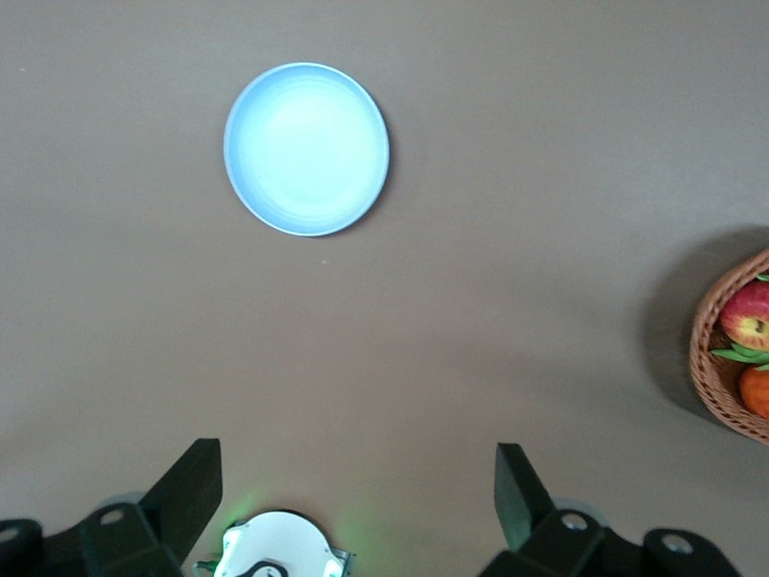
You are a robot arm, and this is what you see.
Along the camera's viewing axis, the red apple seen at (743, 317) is 0.487 m out.
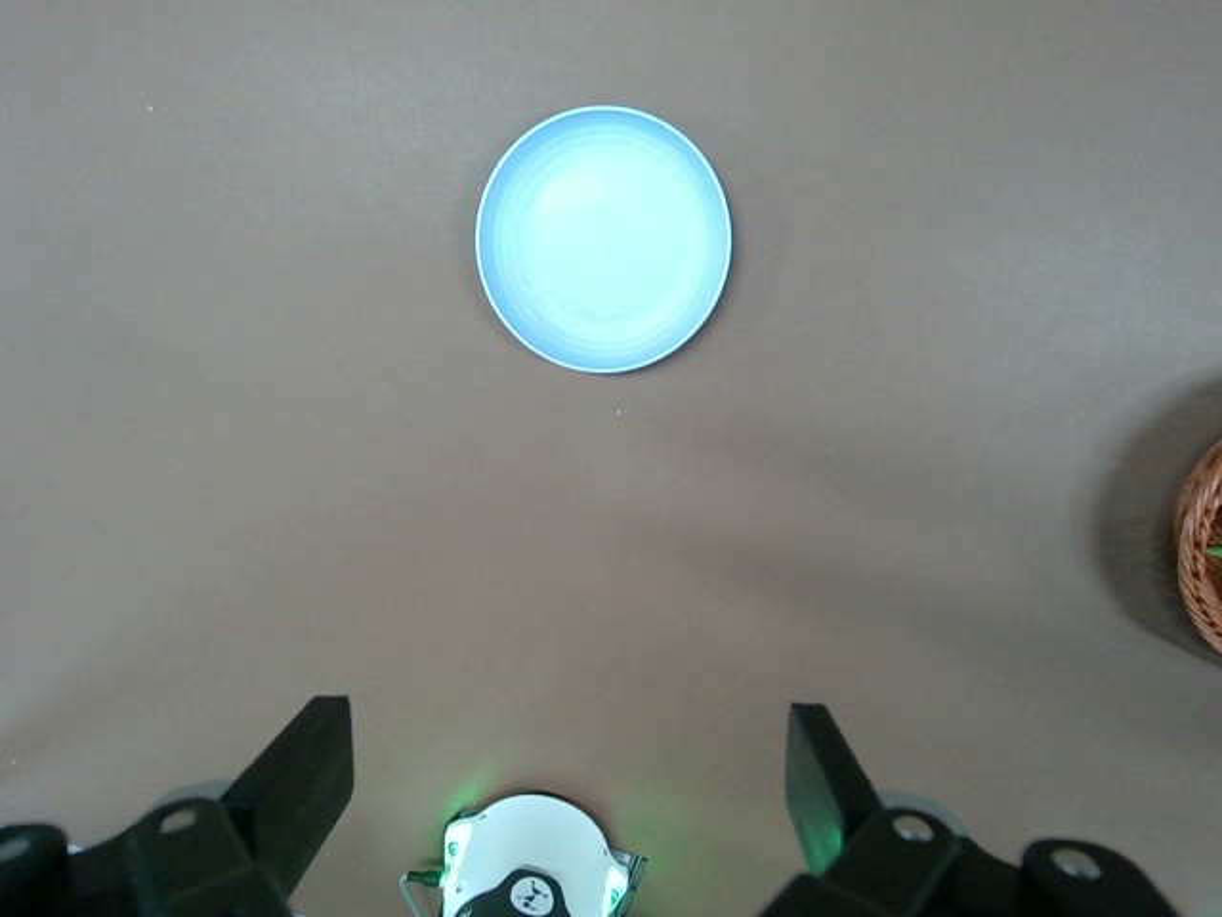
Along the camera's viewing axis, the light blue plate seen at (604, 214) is 0.582 m out.
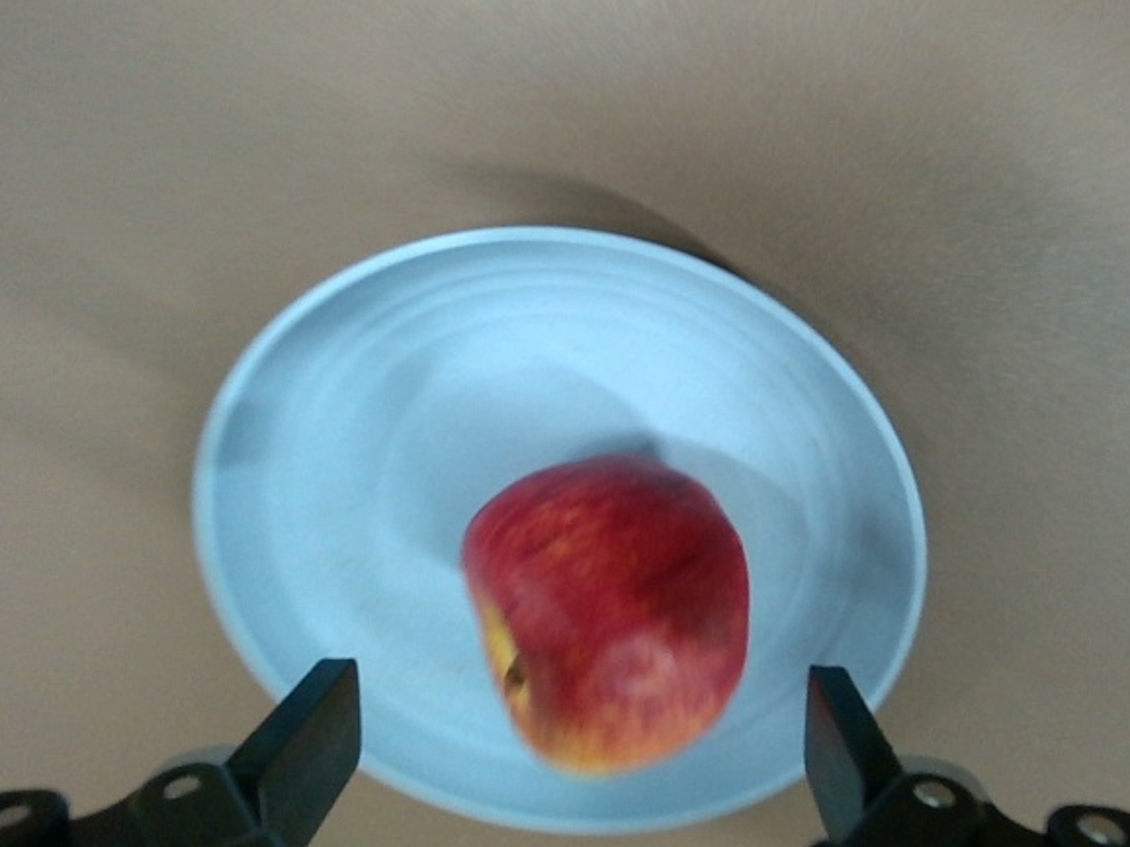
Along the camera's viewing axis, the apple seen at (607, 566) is 0.160 m out.
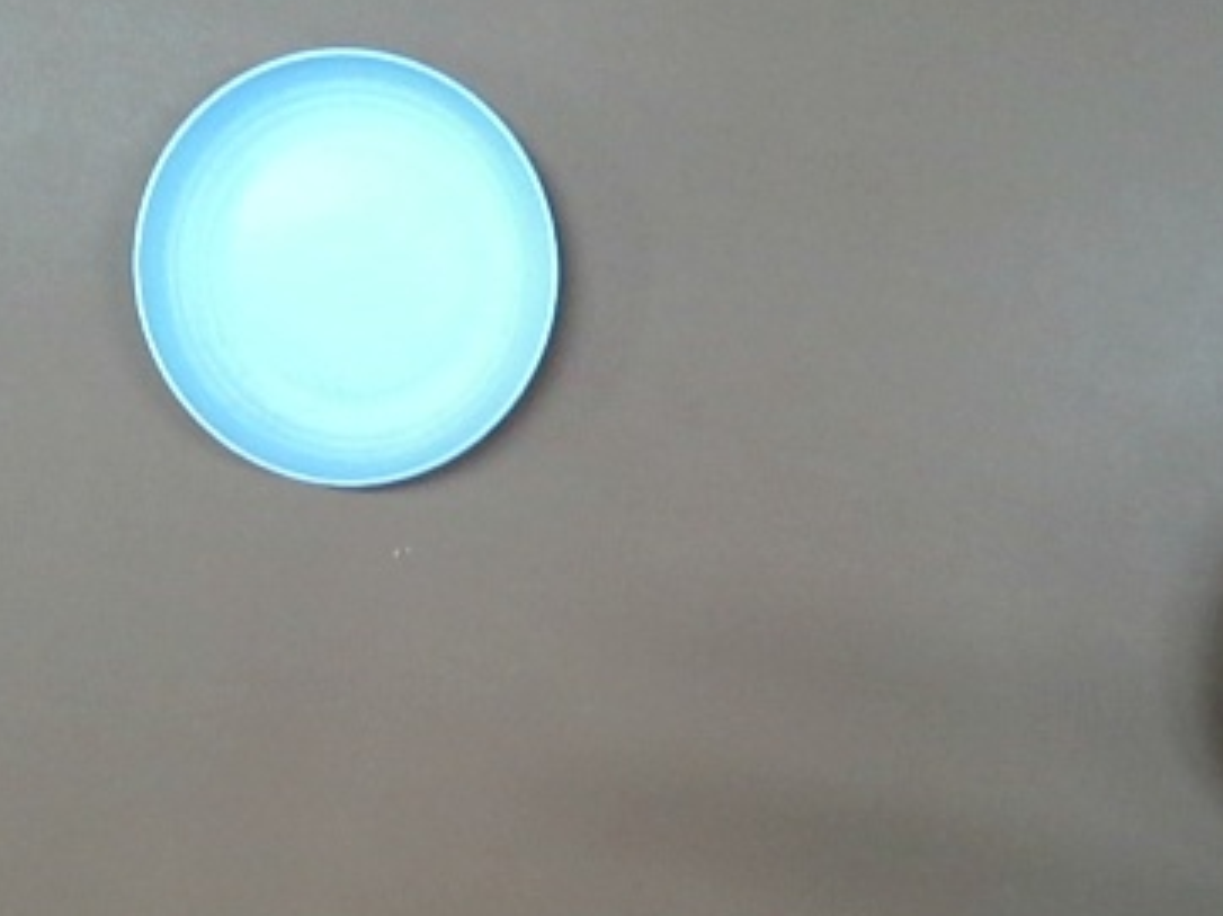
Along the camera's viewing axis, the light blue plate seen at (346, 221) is 0.621 m out.
